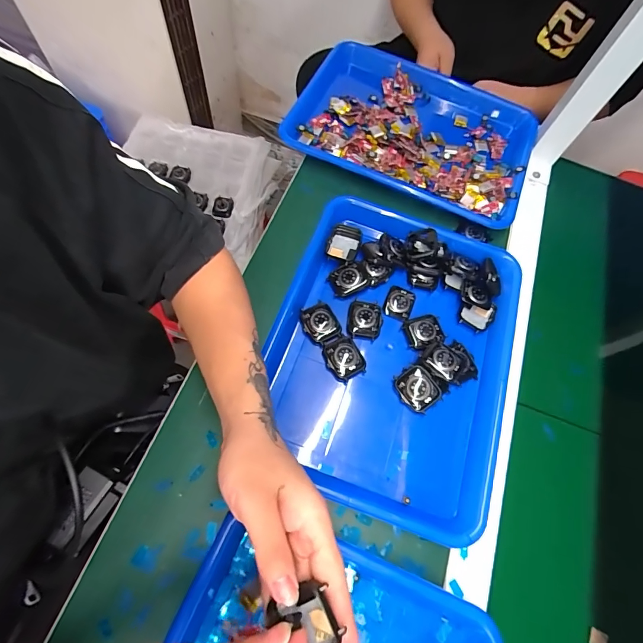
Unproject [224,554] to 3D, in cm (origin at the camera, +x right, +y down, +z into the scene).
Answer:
(-8.6, 20.6, 32.5)

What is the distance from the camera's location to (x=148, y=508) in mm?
337

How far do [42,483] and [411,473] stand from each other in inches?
13.44

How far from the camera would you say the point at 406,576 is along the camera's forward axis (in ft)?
1.019

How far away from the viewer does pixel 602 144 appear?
43.37 inches

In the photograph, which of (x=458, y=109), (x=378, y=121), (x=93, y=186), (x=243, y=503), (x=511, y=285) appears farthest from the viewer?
(x=458, y=109)

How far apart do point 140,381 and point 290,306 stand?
0.196 m

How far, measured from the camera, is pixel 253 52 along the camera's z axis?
3.840 feet

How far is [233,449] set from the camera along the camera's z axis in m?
0.243

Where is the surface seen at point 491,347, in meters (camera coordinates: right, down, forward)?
(0.193, 0.029, 0.419)

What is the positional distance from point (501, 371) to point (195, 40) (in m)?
1.134

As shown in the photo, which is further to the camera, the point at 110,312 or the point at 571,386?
the point at 571,386

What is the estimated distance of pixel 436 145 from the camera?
20.79 inches

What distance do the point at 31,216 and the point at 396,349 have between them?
1.106ft

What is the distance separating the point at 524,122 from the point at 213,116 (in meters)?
1.000

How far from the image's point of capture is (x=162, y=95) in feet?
3.466

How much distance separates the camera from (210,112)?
1.151 metres

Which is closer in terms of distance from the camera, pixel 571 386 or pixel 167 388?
pixel 167 388

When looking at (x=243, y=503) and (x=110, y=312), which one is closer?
(x=243, y=503)

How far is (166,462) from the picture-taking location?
1.152 feet

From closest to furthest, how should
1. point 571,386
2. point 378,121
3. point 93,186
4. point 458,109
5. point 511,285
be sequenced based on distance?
1. point 93,186
2. point 511,285
3. point 378,121
4. point 458,109
5. point 571,386

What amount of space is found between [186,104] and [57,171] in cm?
102.2

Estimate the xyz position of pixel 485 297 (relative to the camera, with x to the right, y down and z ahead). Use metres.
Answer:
(0.192, -0.028, 0.432)
